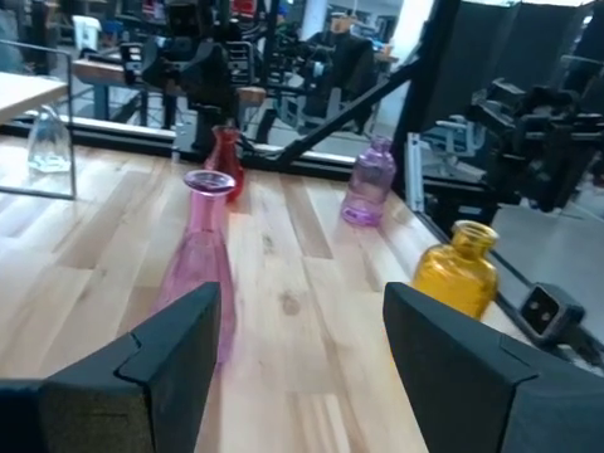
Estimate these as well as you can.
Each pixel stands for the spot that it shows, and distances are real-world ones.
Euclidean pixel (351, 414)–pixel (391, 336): 9.0 inches
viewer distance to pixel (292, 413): 11.5 inches
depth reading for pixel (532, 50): 34.3 inches
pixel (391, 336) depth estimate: 4.0 inches
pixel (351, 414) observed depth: 11.9 inches
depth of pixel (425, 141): 33.1 inches
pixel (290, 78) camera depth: 109.4 inches
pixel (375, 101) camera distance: 29.2 inches
